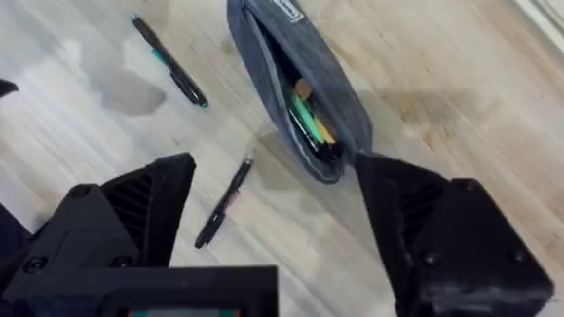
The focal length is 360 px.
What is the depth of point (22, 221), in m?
0.478
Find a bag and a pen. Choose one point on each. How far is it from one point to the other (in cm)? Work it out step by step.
Bag: pixel (285, 53), depth ≈ 34.1 cm
Pen: pixel (182, 79), depth ≈ 42.0 cm
Difference across the image ≈ 11.9 cm
Depth difference = 42.0 - 34.1 = 7.9 cm
Total distance = sqrt(difference across the image^2 + depth difference^2) = sqrt(11.9^2 + 7.9^2) = 14.3 cm
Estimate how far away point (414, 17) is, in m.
0.387
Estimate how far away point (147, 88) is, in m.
0.434
